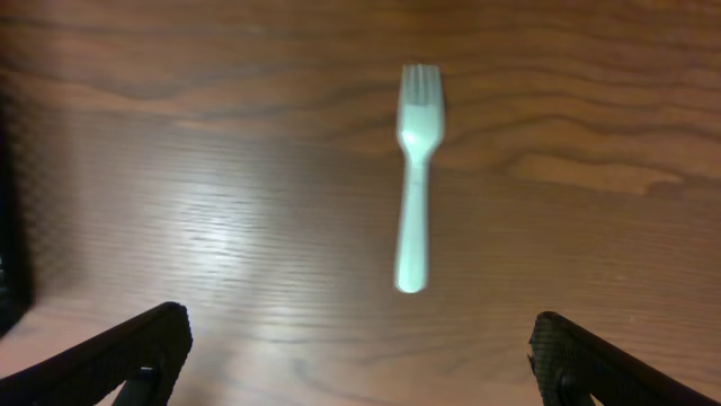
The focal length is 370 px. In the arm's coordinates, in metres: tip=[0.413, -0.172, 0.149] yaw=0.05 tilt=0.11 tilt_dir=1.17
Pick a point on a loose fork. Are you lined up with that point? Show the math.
Loose fork: at (415, 169)
Going straight down, the gripper lands at: (346, 176)
Error right in the image: about 0.044 m
Error up in the image: about 0.007 m
Image right, in the arm's axes = (cos(yaw), sin(yaw)) = (cos(0.05), sin(0.05)) = (0.999, 0.050)
Image up, in the arm's axes = (-sin(yaw), cos(yaw)) = (-0.050, 0.999)
Move = error right * image right + error up * image up = 0.044 * (0.999, 0.050) + 0.007 * (-0.050, 0.999) = (0.044, 0.009) m
Target = tip + move = (0.413, -0.172) + (0.044, 0.009) = (0.457, -0.163) m
Length of the move = sqrt(0.044^2 + 0.009^2) = 0.045 m
Lined up (within 0.02 m)? 0.045 >= 0.02, so no
